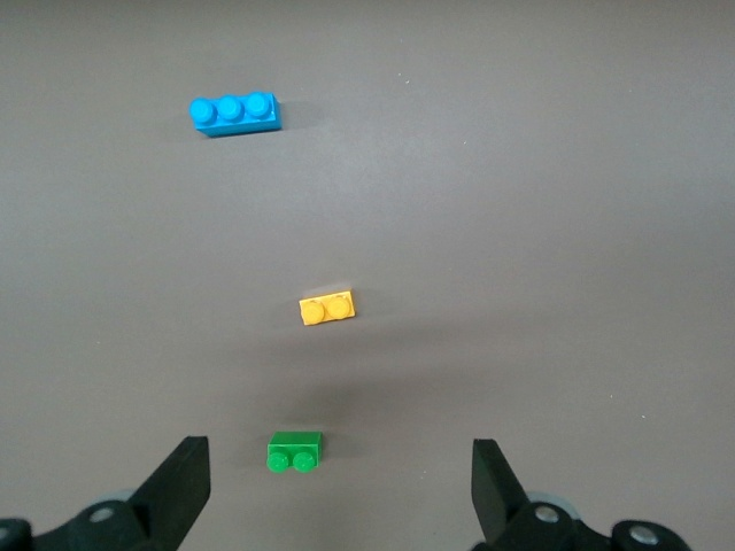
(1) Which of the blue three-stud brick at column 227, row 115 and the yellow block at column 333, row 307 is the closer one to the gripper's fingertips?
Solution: the yellow block
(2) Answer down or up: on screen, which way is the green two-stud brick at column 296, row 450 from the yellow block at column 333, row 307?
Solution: down
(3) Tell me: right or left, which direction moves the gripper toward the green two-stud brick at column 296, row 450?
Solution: left
